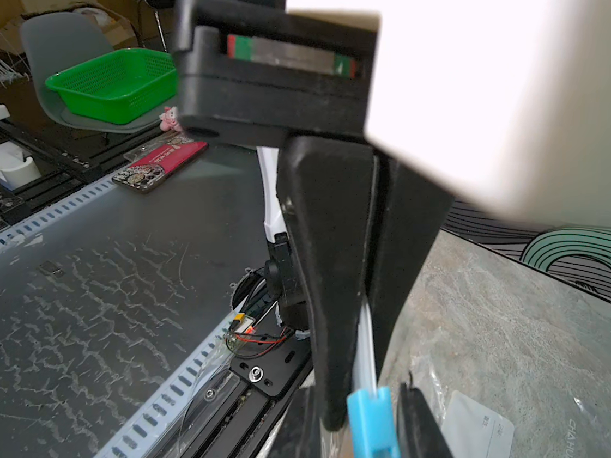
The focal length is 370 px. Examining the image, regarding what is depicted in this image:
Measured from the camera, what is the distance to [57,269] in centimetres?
58.3

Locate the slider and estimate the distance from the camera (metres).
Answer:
(373, 427), 0.091 metres

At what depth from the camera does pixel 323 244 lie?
0.308ft

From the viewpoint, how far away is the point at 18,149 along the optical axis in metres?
0.796

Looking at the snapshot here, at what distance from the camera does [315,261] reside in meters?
0.095

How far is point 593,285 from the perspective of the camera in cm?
54.9

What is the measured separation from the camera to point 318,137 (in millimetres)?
89

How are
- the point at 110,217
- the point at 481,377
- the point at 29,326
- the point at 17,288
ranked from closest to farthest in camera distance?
the point at 481,377, the point at 29,326, the point at 17,288, the point at 110,217

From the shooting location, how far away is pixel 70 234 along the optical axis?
0.633m

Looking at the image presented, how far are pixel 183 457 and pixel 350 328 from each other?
378 millimetres

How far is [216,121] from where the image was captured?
0.085 metres

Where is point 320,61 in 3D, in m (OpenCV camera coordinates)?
(0.004, -0.038, 0.087)

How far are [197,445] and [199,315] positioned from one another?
0.150 m

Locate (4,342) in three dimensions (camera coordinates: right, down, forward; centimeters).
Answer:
(-34.9, 12.2, 50.6)

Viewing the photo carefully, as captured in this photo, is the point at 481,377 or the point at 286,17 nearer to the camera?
the point at 286,17

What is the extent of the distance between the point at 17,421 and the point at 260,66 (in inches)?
19.74

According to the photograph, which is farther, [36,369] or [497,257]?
[497,257]
